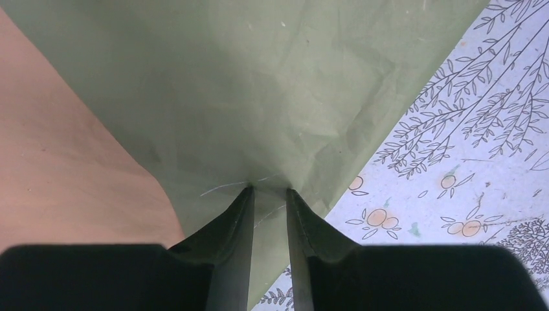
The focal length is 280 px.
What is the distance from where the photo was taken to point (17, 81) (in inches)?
4.72

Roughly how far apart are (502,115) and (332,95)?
85 mm

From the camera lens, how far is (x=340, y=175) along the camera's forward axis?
5.77 inches

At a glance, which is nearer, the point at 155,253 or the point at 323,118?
the point at 155,253

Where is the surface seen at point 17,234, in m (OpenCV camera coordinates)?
(-0.149, 0.043, 0.158)

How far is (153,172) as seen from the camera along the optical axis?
0.467 feet

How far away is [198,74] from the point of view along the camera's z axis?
12.0cm

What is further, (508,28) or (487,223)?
(487,223)

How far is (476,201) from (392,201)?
49 mm

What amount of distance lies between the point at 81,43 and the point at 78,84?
0.018 m

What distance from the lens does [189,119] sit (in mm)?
128

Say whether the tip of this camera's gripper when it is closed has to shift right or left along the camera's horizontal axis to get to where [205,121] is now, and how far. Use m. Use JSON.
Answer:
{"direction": "left", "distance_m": 0.030}

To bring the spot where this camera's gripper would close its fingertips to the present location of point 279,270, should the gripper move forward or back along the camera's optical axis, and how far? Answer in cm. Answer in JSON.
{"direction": "forward", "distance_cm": 2.9}

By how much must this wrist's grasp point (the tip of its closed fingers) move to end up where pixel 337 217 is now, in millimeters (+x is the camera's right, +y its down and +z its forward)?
(38, 15, 11)

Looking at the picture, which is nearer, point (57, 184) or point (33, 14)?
point (33, 14)

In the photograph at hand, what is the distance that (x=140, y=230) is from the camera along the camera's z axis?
6.33 inches

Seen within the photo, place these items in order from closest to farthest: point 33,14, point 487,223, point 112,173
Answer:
1. point 33,14
2. point 112,173
3. point 487,223

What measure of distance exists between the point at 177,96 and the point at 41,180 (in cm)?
9.0

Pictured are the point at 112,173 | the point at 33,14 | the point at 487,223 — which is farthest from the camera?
the point at 487,223

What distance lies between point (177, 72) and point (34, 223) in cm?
12.5

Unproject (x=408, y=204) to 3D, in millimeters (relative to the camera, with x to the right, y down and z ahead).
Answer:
(75, 26, 158)

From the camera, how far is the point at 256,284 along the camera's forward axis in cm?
18.2

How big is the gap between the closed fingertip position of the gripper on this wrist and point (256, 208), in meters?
0.013

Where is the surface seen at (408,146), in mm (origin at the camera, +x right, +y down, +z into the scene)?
(67, -6, 141)

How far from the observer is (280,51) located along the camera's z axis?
11.7 cm

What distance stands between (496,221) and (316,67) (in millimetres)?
146

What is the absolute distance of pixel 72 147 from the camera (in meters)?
0.135
